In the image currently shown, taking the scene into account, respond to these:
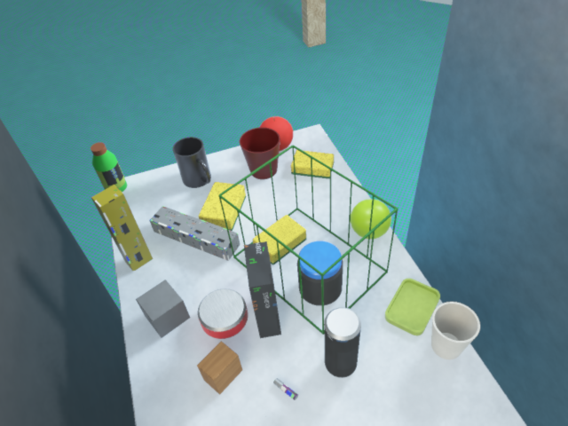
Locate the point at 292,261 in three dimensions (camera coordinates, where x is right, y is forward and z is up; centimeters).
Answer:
(1.6, 91.7, -9.4)

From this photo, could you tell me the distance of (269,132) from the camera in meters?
1.065

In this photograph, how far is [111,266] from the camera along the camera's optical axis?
196.6 centimetres

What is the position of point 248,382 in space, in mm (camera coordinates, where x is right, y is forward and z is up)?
(-58, 759, -274)

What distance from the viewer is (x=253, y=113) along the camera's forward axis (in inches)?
103.69

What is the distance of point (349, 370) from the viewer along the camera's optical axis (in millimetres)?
735

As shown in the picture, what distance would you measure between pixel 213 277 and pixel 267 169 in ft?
0.933

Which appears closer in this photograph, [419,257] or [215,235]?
[215,235]

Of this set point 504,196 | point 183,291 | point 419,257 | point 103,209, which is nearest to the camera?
point 103,209

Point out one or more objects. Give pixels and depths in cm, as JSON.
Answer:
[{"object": "box", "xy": [262, 289], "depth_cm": 70.4}, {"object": "jar", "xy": [312, 280], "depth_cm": 78.8}, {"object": "block", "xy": [220, 367], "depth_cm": 72.0}, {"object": "can", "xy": [223, 313], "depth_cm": 80.9}]

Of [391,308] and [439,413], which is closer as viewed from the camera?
[439,413]

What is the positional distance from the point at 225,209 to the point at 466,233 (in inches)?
29.26

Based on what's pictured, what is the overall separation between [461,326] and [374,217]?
0.247 m

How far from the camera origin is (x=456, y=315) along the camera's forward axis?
2.480 ft

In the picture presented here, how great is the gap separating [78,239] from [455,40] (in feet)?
5.618

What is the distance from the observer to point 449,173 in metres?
1.332

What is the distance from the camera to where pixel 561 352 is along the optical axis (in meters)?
1.096

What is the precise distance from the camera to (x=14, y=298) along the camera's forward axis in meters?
0.750
